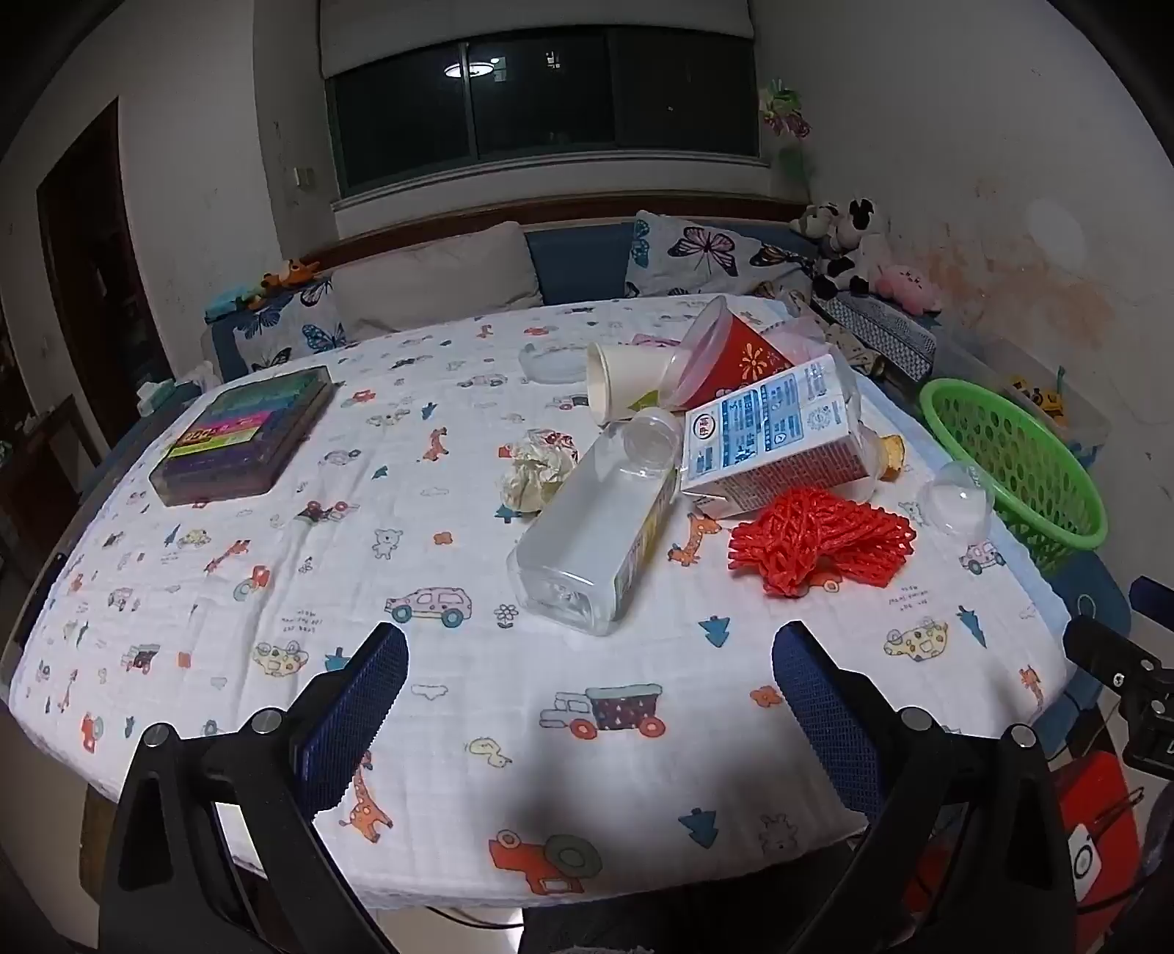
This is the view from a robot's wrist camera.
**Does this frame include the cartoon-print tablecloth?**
yep

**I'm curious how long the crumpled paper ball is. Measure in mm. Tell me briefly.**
The estimate for the length of the crumpled paper ball is 58 mm.

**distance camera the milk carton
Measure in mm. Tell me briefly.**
The distance from the camera to the milk carton is 230 mm.

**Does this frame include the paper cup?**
yep

